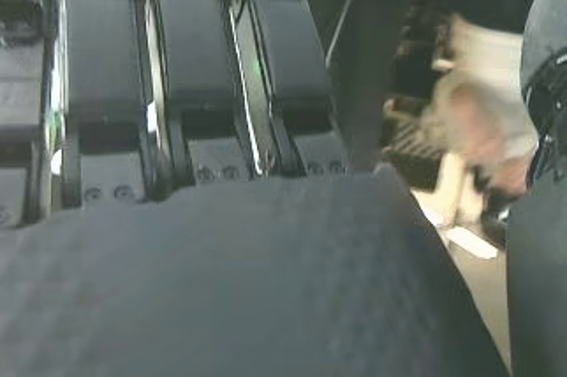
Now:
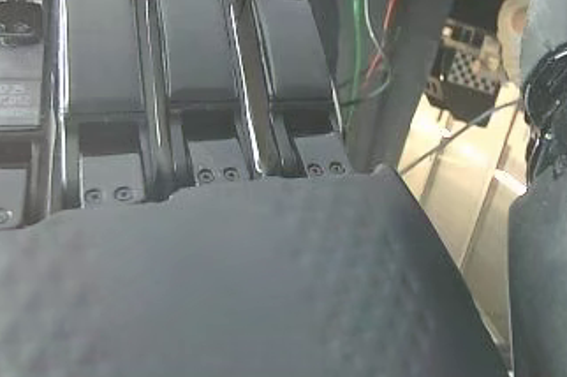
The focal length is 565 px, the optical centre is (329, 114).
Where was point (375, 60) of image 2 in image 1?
hidden
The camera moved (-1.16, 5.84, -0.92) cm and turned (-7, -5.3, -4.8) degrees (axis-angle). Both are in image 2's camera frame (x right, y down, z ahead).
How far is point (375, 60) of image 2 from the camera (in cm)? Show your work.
Same point in image 1: hidden, so can't triangulate
Depth by eye ~ 92.9 cm
